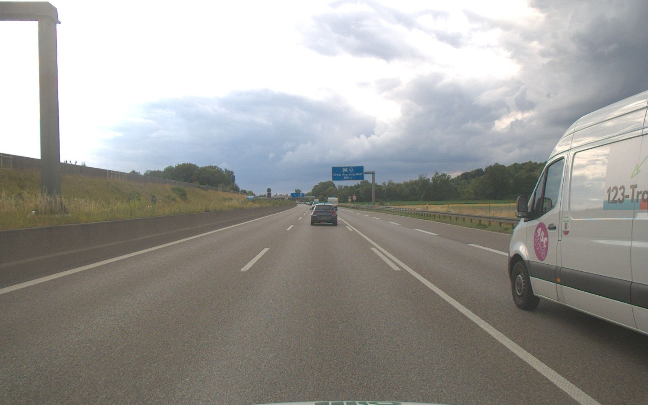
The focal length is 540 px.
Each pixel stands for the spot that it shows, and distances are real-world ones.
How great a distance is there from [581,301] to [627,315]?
98cm

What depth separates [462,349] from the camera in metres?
5.67

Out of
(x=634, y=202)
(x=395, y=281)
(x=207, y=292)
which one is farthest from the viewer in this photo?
(x=395, y=281)

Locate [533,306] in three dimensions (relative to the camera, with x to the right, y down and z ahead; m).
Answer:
(3.05, 1.54, 8.16)

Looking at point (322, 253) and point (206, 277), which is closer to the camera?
point (206, 277)

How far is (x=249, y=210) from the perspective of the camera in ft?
158

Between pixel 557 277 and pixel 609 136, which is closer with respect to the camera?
pixel 609 136

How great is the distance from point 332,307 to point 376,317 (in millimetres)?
857

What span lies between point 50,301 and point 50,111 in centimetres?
992

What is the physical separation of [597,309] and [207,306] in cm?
513

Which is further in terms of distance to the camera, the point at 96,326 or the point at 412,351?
the point at 96,326

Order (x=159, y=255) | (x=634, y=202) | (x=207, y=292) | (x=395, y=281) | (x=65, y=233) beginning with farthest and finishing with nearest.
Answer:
1. (x=159, y=255)
2. (x=65, y=233)
3. (x=395, y=281)
4. (x=207, y=292)
5. (x=634, y=202)

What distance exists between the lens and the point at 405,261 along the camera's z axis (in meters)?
14.1

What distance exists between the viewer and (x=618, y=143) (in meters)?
5.75

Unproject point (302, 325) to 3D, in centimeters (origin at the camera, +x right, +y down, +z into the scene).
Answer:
(-34, 150, 682)

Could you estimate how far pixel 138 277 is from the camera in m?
11.0

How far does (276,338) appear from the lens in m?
6.17

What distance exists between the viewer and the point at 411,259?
14674 millimetres

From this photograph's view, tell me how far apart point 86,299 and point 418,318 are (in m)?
5.11

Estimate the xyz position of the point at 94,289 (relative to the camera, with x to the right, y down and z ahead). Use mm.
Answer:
(-4107, 1497, 9541)

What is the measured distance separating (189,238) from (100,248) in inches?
297

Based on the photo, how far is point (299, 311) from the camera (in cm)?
771

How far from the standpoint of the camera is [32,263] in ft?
37.1
